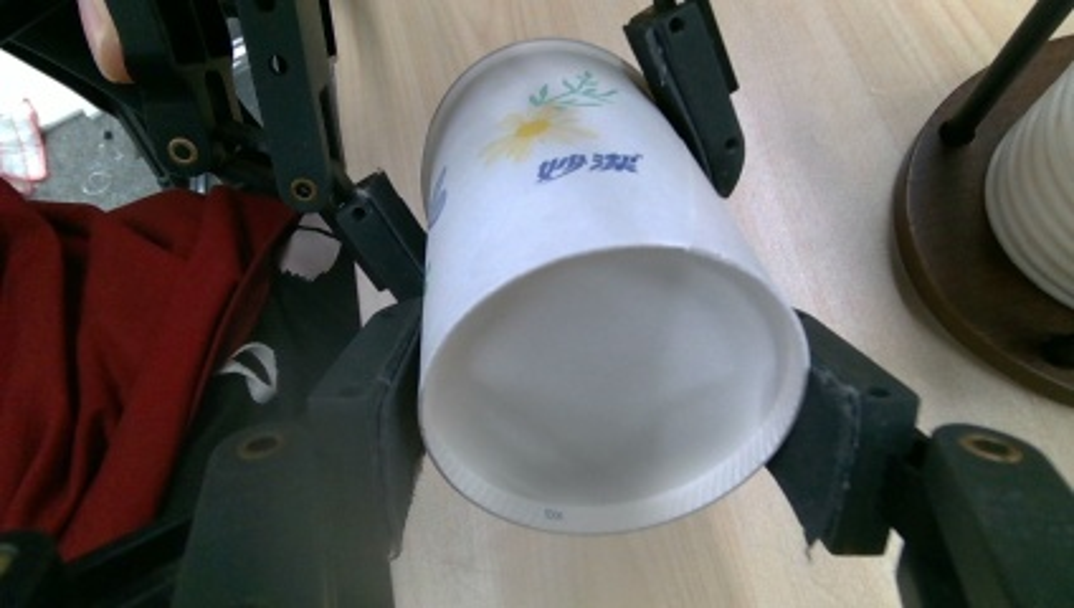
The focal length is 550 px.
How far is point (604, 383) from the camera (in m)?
0.069
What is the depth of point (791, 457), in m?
0.081
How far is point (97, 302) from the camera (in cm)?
26.6
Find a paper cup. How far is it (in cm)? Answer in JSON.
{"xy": [616, 358], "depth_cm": 6.7}
